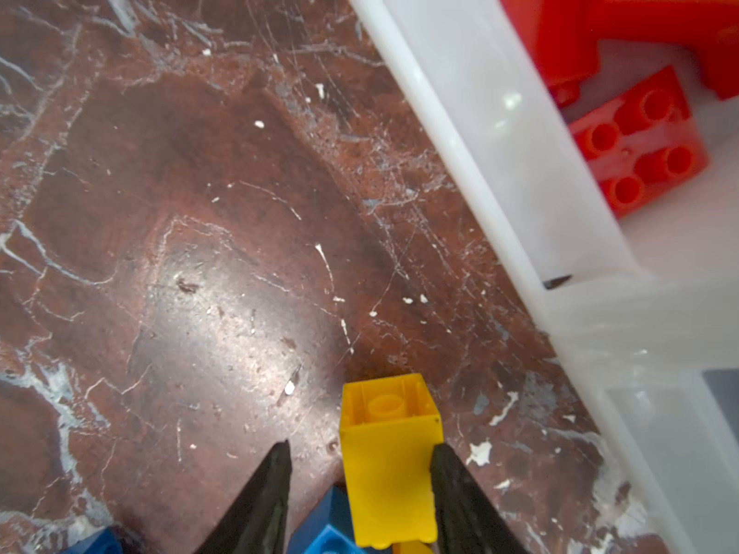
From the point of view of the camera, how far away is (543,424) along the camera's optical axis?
0.130 metres

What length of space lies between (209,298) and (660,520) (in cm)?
17.0

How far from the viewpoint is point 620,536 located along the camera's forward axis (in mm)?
136

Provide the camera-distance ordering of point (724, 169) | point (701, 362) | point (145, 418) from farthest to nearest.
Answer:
point (145, 418) → point (724, 169) → point (701, 362)

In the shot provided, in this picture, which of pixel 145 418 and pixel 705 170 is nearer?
pixel 705 170

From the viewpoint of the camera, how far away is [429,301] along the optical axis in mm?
124

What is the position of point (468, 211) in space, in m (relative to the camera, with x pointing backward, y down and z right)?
(-0.121, -0.023, 0.038)

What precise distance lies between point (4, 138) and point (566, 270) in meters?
0.204

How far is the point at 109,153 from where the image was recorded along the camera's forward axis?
0.384ft

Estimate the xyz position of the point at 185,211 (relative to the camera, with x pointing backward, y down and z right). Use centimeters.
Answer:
(-12.0, -2.4, -7.3)

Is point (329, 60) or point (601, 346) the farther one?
point (329, 60)

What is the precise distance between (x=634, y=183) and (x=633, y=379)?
5.3cm

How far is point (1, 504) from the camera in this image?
5.20 inches

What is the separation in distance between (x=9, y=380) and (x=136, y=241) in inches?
3.22

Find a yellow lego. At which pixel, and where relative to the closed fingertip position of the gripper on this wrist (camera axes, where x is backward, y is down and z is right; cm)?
[387,470], offset (-0.2, 0.5, 0.9)

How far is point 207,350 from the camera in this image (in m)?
0.126

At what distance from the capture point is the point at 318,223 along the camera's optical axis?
121 mm

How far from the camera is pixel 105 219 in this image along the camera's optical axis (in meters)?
0.120
